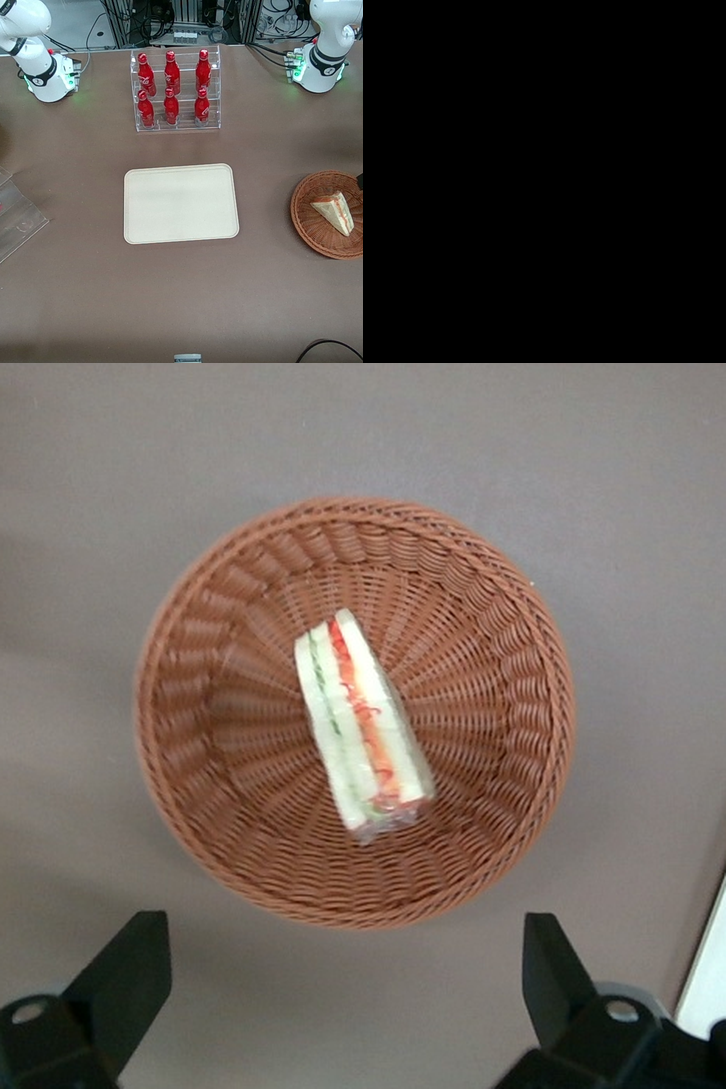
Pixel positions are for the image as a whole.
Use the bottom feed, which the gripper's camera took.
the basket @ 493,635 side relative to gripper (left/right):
right
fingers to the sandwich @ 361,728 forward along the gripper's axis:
0.20 meters
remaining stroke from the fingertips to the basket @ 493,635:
0.28 meters
